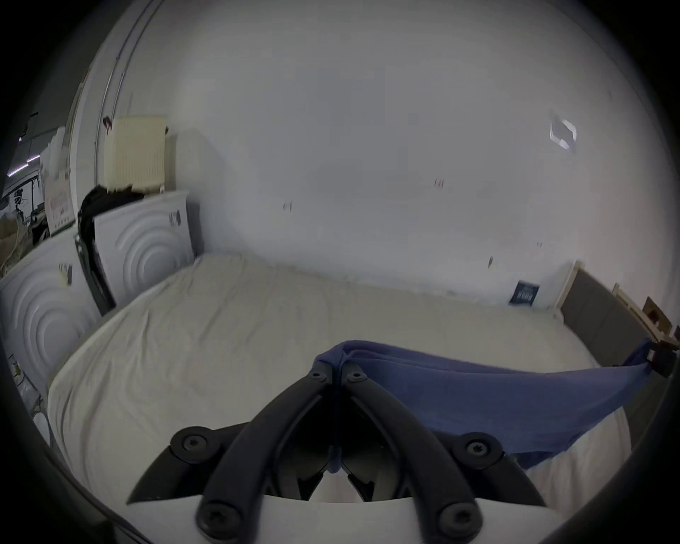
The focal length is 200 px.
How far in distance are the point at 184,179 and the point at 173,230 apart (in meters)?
0.411

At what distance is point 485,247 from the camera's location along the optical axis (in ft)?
2.503

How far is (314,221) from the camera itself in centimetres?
89.9

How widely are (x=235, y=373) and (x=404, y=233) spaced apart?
0.790 metres

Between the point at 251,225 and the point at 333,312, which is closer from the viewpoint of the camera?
the point at 333,312

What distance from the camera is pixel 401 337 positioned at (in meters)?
0.550

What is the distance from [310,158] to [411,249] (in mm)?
594

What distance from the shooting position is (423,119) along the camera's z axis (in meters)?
0.608

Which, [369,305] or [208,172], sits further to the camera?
[208,172]

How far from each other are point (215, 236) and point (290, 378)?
41.20 inches

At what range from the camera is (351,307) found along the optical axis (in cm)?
65.5

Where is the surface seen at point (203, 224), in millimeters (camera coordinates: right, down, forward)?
(-854, -307, 1055)

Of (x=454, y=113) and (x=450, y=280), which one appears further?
(x=450, y=280)

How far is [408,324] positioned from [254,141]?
3.406 feet

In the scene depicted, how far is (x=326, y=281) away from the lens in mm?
798

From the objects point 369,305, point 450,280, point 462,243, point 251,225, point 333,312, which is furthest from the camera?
point 251,225

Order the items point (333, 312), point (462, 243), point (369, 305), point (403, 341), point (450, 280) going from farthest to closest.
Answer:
point (450, 280) > point (462, 243) > point (369, 305) > point (333, 312) > point (403, 341)

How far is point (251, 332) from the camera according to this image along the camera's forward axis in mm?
497

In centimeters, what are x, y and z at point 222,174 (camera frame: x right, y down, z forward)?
(-64.0, -53.8, 89.2)

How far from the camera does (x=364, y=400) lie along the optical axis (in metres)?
0.069

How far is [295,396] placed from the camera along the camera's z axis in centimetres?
7.2

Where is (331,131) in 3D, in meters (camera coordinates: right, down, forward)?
(-0.038, -0.593, 0.712)

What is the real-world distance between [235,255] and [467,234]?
1081mm
